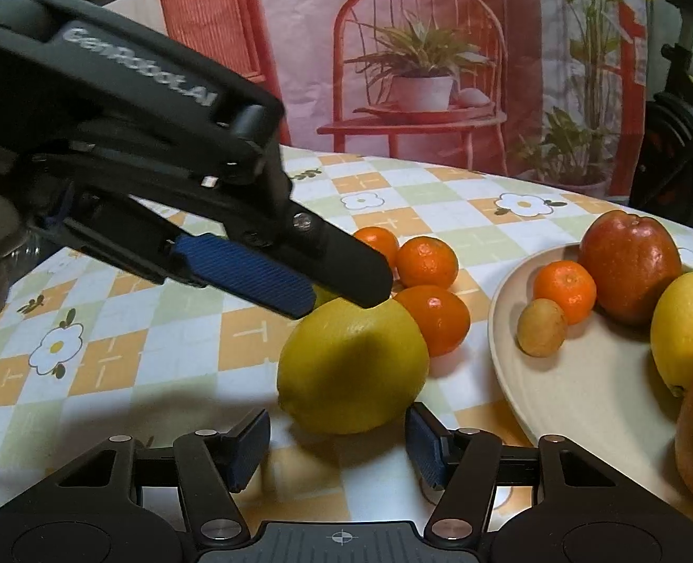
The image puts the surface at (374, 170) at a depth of 45.5 cm.
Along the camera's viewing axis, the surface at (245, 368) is 20.7 cm out.
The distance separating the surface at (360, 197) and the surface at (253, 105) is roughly 32.0 cm.
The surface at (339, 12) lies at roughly 69.5 cm from the camera.
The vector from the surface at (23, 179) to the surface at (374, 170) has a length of 40.9 cm.
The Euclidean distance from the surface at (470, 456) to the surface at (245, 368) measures 15.1 cm.
